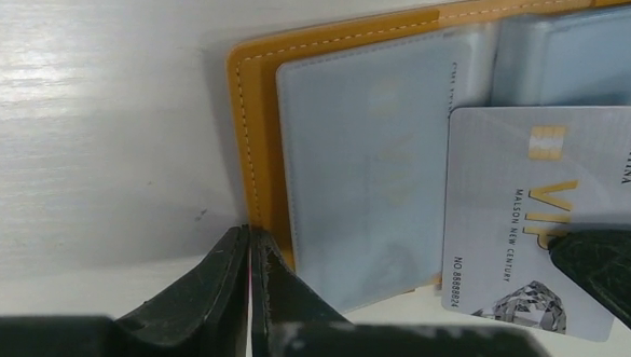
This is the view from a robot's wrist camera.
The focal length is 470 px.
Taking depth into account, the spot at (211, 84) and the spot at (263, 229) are 0.045 m apart.
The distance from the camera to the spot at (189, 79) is 0.119 m.
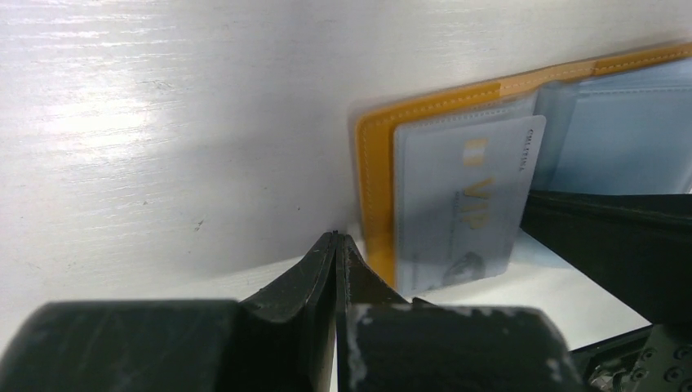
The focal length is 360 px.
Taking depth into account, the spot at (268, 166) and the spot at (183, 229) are 0.039 m apart.
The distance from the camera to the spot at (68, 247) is 0.118 m.
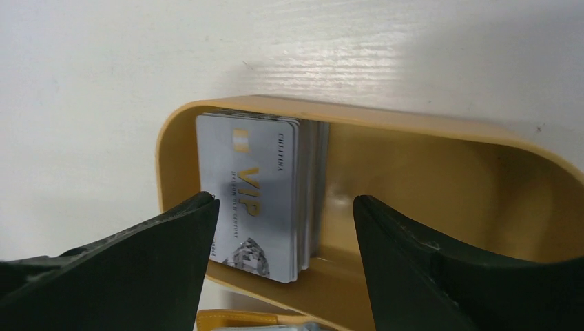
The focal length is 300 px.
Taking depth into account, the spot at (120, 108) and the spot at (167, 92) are 0.049 m apart.
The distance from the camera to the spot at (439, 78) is 0.135 m.
